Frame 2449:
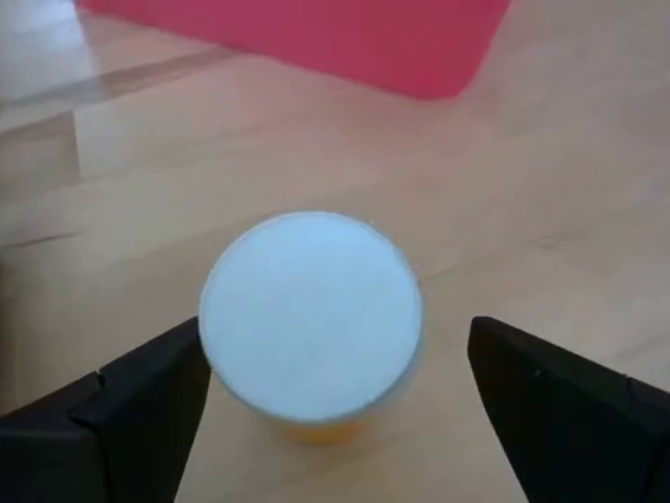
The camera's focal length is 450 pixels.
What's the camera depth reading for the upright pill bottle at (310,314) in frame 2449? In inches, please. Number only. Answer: 3.4
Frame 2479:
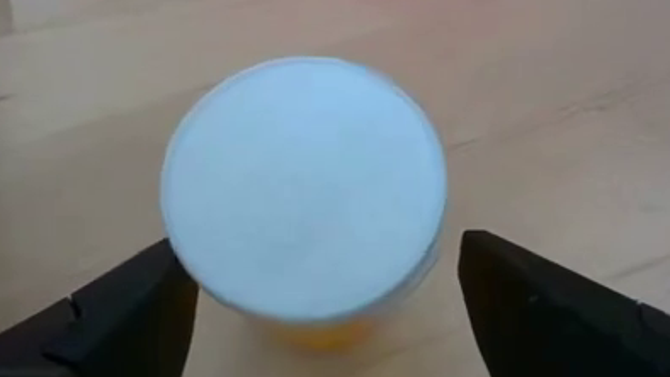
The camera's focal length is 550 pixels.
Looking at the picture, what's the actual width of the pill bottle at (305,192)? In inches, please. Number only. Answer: 1.7
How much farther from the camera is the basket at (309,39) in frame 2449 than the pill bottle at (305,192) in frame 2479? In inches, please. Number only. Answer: 5.2
